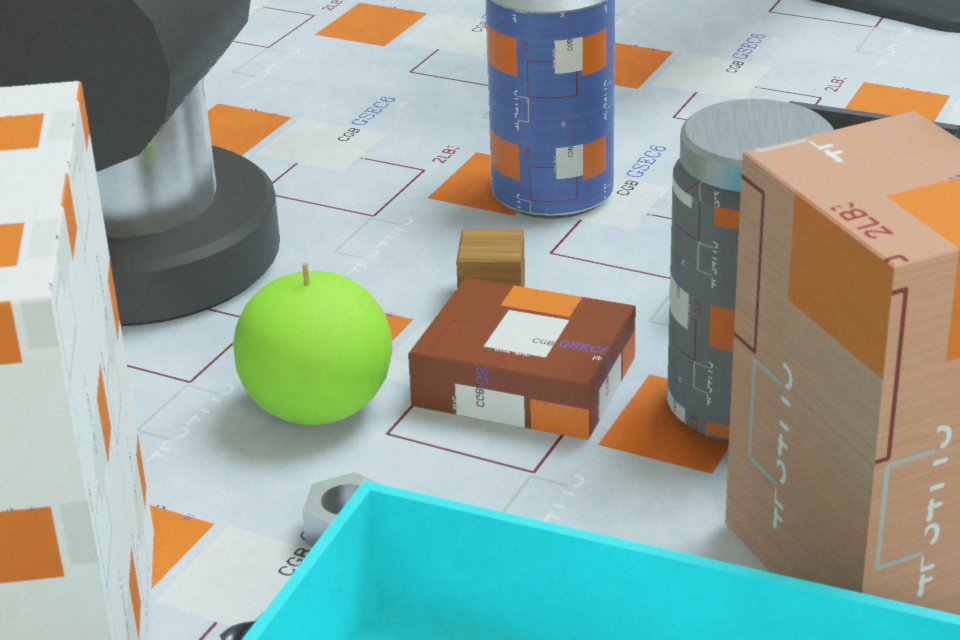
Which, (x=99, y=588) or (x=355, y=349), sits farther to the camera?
(x=355, y=349)

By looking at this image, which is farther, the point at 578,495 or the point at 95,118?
the point at 95,118

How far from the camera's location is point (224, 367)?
84.7 centimetres

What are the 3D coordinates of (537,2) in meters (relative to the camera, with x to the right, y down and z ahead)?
(0.028, -0.157, 0.897)

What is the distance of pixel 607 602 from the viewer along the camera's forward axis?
25.60 inches

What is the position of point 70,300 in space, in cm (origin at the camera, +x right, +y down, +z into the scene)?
(-12.5, -0.6, 55.3)

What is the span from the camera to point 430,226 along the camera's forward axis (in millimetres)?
957

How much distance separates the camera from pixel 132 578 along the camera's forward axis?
2.130 feet

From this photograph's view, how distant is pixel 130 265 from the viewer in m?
0.863

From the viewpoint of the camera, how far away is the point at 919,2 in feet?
3.845

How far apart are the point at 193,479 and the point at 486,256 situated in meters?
0.184

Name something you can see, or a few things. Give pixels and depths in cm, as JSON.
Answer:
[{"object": "box", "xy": [523, 357], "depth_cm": 79.2}]

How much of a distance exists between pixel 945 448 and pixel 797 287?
0.246 ft

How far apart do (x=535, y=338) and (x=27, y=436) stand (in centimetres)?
31.6

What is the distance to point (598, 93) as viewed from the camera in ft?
3.048

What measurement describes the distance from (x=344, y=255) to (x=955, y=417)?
39.6 centimetres

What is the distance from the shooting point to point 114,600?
59.1cm

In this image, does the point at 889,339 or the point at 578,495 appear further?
the point at 578,495
